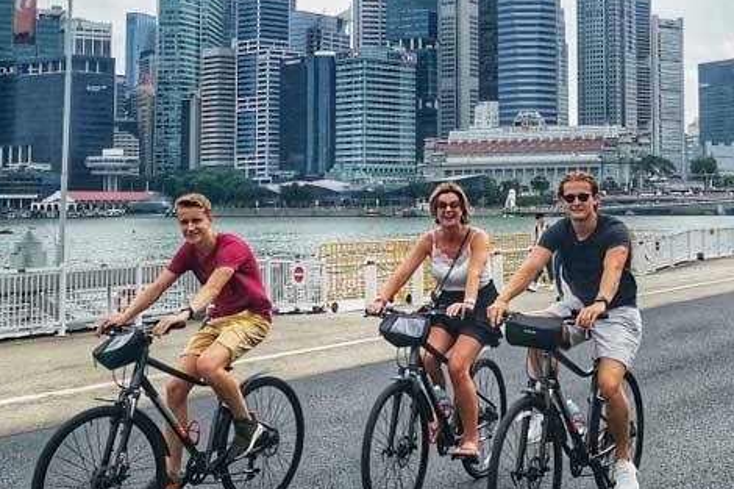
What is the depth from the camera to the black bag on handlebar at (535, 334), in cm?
523.8
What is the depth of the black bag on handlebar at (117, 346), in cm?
517.2
